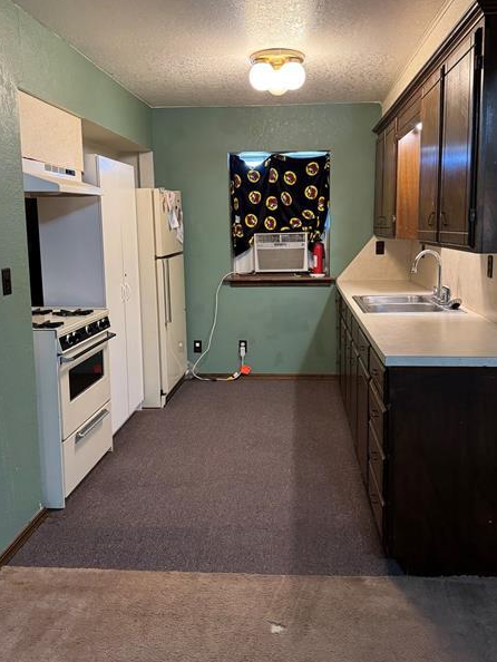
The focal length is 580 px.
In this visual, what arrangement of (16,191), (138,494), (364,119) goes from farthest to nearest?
1. (364,119)
2. (138,494)
3. (16,191)

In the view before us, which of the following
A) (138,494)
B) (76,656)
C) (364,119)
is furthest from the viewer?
(364,119)

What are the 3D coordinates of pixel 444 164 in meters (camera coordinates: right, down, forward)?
(0.89, -0.76, 2.56)

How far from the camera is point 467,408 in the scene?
2207 mm

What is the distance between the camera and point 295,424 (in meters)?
4.14

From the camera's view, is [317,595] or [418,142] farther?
[418,142]

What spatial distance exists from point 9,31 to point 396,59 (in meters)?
2.27

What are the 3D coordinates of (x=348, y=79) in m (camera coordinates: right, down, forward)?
(0.72, -1.82, 4.06)

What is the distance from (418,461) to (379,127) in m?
3.07

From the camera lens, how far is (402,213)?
374cm

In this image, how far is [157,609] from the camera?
7.24ft

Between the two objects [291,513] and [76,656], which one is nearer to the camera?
[76,656]

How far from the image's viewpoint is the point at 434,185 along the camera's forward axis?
2758 millimetres

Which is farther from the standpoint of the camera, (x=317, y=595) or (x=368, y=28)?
(x=368, y=28)

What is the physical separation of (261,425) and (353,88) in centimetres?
266

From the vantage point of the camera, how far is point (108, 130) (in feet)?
13.0

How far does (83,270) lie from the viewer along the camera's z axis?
361cm

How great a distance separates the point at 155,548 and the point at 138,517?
0.31 m

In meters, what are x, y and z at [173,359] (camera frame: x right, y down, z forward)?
(-0.62, 0.23, 4.77)

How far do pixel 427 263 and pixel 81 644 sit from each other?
3.34m

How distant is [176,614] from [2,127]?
6.88 ft

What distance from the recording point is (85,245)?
11.7 ft

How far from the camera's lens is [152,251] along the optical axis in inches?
173
